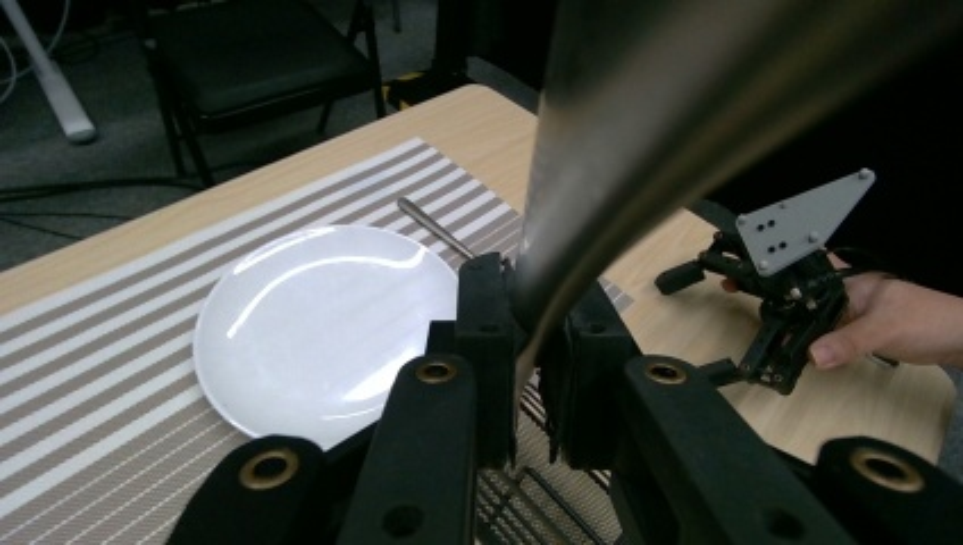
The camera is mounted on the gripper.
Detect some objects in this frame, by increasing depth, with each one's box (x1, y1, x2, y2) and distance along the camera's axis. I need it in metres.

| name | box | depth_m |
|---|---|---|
| striped placemat | [0, 139, 520, 543] | 0.315 |
| white plate | [193, 225, 457, 450] | 0.372 |
| silver metal utensil | [397, 198, 475, 259] | 0.469 |
| black folding chair | [132, 0, 386, 186] | 0.973 |

